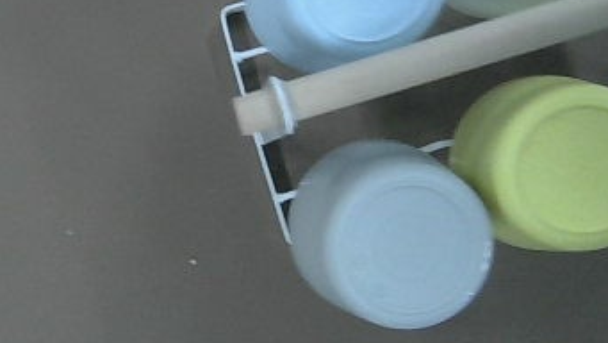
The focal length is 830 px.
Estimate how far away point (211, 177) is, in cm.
44.2
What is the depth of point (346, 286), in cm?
28.2
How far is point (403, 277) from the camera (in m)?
0.281
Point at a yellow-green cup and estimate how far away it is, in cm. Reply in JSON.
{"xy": [564, 156], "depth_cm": 28.1}
